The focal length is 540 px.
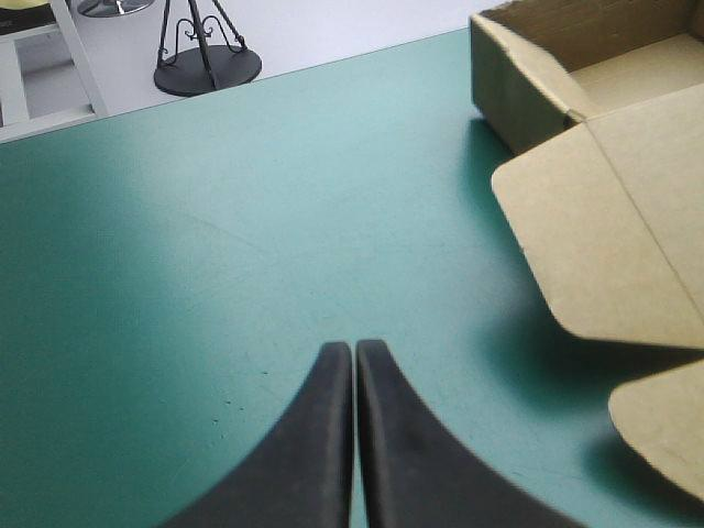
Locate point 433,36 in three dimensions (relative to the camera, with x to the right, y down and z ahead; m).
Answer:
(0.121, -0.281, 0.765)

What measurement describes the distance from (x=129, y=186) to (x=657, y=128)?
456mm

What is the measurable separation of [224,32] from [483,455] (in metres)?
3.046

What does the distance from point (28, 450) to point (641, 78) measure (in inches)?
24.70

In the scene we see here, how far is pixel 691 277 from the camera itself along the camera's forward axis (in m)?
0.304

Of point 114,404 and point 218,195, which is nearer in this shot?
point 114,404

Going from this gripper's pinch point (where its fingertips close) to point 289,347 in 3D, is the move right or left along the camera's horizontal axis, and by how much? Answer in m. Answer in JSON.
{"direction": "left", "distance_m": 0.042}

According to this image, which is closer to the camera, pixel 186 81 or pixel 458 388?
pixel 458 388

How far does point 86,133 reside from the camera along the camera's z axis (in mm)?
625

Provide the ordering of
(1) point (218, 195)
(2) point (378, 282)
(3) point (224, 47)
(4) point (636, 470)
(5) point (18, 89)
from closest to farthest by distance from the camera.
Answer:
(4) point (636, 470), (2) point (378, 282), (1) point (218, 195), (5) point (18, 89), (3) point (224, 47)

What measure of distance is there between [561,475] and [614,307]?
0.098m

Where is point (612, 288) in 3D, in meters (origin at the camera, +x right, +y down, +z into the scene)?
(0.150, 0.029, 0.311)

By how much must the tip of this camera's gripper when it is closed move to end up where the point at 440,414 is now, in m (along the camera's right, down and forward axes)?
(0.056, 0.078, 0.217)

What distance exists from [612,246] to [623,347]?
0.086m

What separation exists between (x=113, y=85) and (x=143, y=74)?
6.22 inches

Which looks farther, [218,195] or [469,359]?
[218,195]

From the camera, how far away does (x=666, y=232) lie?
0.317 m

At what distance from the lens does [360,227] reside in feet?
1.549

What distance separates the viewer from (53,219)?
508 mm

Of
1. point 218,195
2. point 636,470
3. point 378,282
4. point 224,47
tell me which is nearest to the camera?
point 636,470

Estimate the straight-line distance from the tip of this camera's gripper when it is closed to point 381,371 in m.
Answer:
0.021

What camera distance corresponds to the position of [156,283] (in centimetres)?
43.8

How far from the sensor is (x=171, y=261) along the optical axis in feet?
1.496

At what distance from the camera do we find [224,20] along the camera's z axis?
290.2cm

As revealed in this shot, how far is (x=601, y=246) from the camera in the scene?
1.055 ft

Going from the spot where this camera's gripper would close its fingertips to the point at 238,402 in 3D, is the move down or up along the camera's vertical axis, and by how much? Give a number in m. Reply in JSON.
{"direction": "down", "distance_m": 0.075}

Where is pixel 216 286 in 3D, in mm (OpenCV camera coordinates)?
(-104, 39, 431)
